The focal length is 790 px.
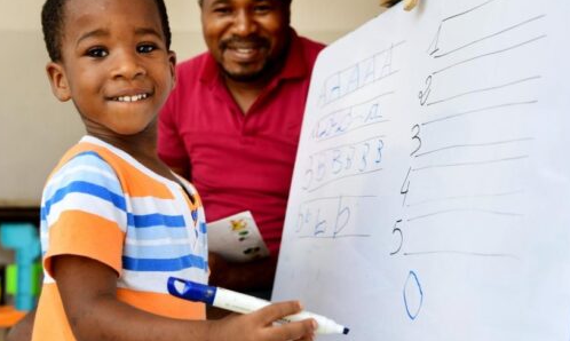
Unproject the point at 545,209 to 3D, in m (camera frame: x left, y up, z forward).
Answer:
(-0.25, -0.04, 0.77)

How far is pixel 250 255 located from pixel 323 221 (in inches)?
15.1

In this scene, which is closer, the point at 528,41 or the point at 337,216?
the point at 528,41

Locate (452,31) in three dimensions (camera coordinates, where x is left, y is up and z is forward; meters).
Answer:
(-0.22, 0.18, 1.04)

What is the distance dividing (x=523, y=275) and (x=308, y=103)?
0.92m

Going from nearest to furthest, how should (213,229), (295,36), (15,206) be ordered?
1. (213,229)
2. (295,36)
3. (15,206)

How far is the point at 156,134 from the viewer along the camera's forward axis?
114 cm

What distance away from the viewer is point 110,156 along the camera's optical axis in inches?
38.4

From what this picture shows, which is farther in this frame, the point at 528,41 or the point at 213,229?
the point at 213,229

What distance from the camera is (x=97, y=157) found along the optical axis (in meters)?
0.94

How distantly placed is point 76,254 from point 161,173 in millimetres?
266

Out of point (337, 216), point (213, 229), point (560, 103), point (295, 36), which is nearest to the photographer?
point (560, 103)

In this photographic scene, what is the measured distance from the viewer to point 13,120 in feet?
16.5

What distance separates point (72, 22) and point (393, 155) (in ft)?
1.59

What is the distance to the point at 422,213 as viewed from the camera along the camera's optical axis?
1018 millimetres

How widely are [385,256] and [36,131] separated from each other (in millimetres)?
4314

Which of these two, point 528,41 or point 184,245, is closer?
point 528,41

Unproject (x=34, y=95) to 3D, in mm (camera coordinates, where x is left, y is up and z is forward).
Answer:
(1609, 482, 5052)

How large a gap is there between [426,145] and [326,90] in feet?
1.77

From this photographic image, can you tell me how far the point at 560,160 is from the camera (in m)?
0.76

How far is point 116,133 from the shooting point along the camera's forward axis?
1.06 metres

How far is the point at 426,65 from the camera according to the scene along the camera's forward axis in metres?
1.10

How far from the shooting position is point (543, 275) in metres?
0.76
